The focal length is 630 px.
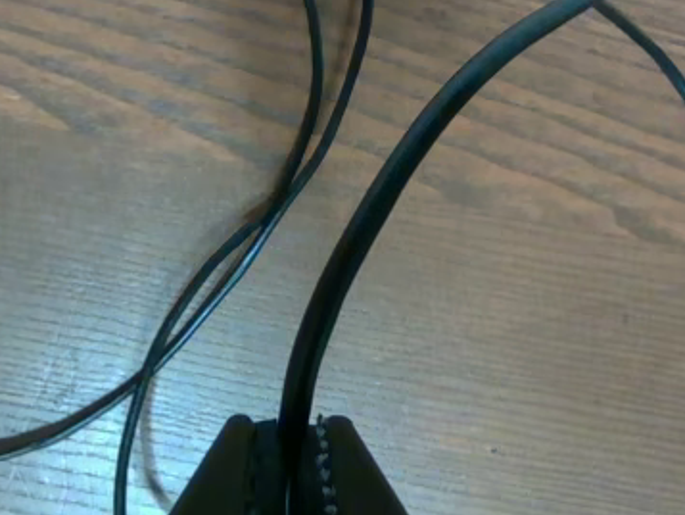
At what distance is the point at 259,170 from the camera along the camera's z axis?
0.260m

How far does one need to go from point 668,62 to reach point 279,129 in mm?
178

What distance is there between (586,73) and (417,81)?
77 mm

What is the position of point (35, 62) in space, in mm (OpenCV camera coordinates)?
(-125, -79, 240)

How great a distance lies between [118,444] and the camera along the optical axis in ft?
0.851

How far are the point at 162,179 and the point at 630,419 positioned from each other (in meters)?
0.236

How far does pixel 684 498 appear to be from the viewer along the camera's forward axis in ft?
1.005

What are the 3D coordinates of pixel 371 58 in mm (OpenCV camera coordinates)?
(12, -85, 264)

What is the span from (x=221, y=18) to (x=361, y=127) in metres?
0.074

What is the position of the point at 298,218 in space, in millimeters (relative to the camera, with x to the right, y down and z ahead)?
(-19, -17, 264)

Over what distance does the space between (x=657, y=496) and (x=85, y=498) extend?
0.258 m

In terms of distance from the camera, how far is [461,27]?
0.269 metres

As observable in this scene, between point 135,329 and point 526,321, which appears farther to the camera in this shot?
point 526,321

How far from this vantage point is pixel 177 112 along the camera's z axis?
252mm

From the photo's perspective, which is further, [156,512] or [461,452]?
[461,452]

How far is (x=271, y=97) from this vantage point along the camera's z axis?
0.258 m

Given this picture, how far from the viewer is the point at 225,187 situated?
0.846 feet

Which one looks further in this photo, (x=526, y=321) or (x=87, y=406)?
(x=526, y=321)

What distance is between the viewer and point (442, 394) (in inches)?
11.10

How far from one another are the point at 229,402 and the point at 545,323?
0.144 meters

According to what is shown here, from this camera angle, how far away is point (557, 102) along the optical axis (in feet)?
0.917
